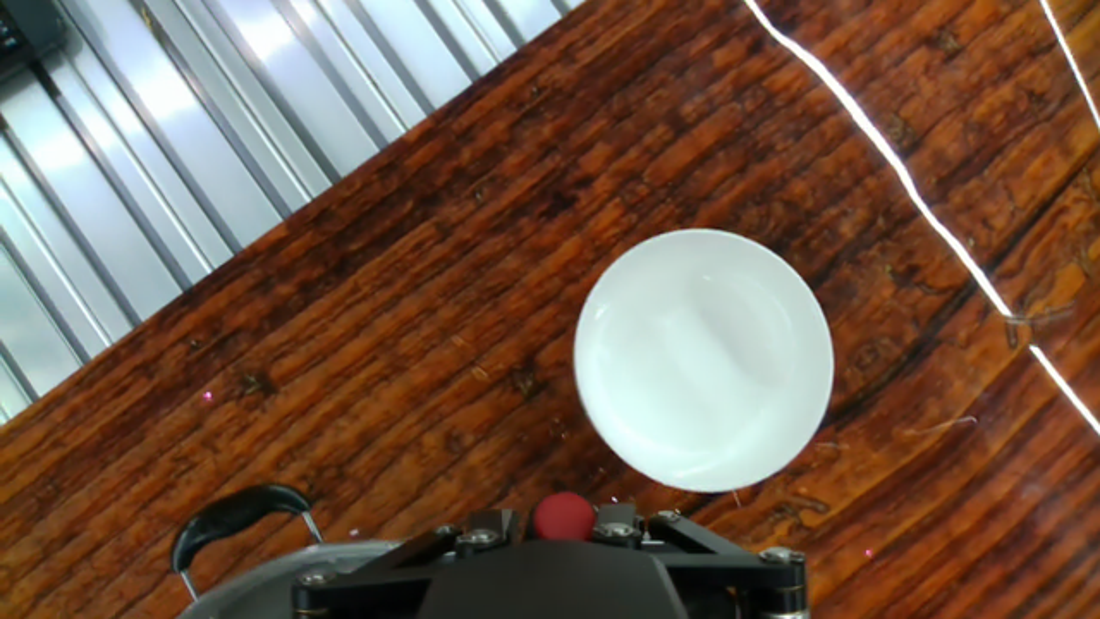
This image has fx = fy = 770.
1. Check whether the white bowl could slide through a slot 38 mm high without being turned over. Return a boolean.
False
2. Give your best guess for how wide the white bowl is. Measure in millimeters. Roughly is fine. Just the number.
157
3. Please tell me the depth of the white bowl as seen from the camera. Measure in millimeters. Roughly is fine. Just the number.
517
